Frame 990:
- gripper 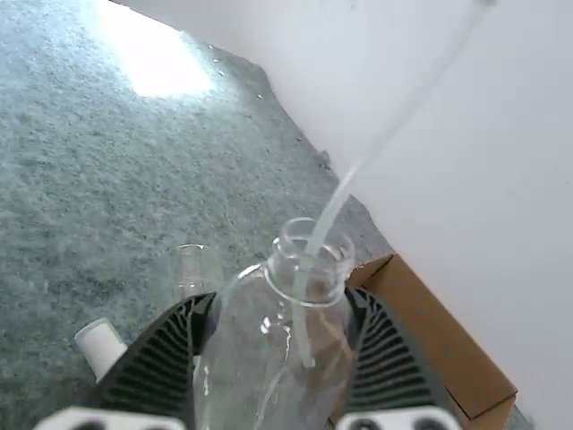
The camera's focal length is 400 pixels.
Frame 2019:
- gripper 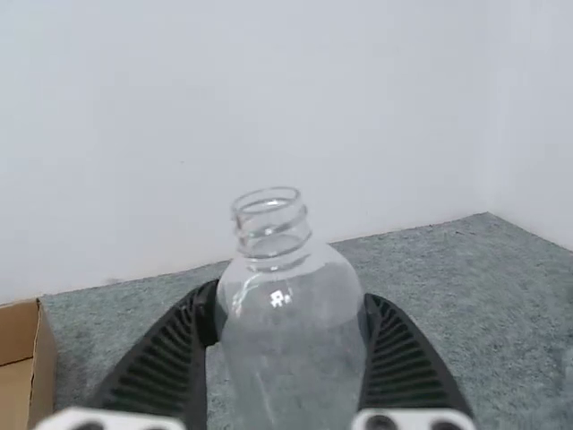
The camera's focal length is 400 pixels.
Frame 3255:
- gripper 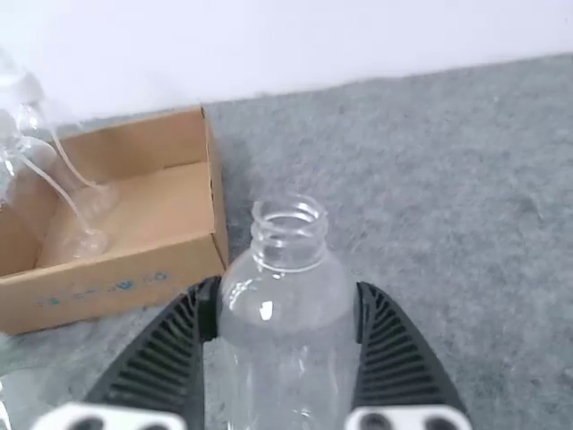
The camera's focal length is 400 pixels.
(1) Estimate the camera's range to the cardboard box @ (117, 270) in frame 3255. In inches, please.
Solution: 9.6 in
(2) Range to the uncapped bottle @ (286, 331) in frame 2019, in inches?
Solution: 4.2 in
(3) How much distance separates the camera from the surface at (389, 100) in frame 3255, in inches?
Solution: 16.6 in
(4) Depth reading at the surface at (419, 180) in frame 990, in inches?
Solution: 21.4 in
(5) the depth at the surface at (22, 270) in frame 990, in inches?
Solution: 8.3 in
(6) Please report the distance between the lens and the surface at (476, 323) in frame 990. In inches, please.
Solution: 20.0 in
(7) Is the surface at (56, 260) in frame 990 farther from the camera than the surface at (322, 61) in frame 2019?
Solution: No
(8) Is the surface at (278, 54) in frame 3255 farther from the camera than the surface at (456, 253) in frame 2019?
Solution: No
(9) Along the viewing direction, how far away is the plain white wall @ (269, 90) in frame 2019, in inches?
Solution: 19.7 in
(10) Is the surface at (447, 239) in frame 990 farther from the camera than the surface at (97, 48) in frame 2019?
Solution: Yes
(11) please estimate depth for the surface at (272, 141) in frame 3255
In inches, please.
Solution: 15.7 in
